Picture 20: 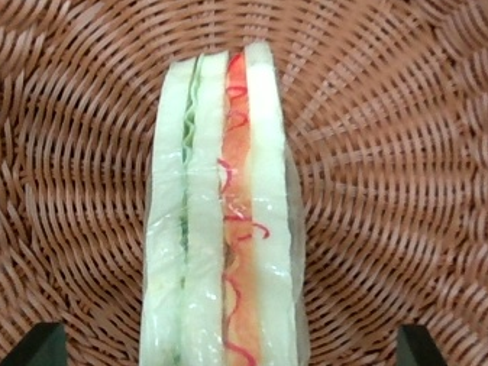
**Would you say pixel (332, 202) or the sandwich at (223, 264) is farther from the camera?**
pixel (332, 202)

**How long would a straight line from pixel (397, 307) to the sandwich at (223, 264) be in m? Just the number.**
0.127

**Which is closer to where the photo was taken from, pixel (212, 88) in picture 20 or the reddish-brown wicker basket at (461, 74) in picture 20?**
pixel (212, 88) in picture 20

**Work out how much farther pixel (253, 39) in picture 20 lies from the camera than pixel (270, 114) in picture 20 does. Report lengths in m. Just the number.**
0.044

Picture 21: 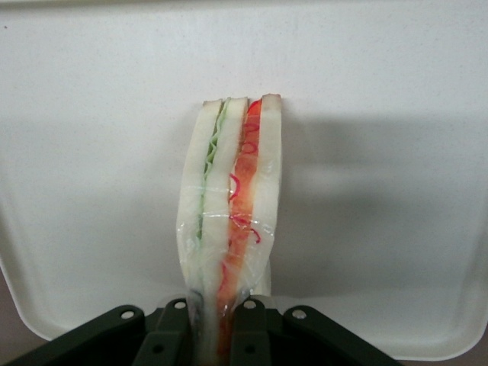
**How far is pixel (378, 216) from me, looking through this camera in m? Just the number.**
0.208

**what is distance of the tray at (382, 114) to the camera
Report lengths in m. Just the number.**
0.184

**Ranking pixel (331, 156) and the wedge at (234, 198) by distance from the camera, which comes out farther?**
pixel (331, 156)

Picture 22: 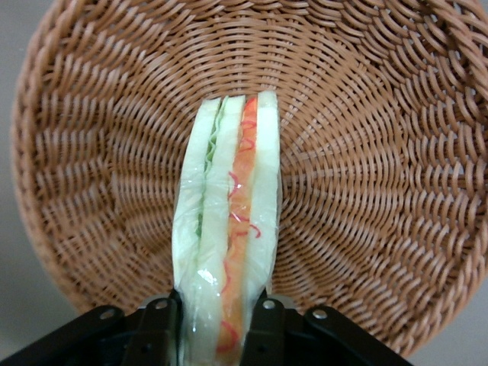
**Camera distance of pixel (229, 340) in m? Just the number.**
0.121

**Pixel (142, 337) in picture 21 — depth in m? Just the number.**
0.107

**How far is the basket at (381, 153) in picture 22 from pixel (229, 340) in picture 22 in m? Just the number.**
0.153

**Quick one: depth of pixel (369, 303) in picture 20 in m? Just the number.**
0.273

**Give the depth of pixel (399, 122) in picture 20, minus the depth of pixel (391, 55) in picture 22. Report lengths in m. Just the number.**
0.076

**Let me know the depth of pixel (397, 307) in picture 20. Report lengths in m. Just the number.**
0.273

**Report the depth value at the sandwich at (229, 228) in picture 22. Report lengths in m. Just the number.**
0.137

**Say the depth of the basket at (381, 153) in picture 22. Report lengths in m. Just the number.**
0.199

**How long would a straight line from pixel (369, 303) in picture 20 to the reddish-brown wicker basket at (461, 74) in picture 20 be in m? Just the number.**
0.117

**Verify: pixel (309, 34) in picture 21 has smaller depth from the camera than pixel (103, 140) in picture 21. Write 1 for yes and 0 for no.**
1

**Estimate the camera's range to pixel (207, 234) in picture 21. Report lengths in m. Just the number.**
0.127

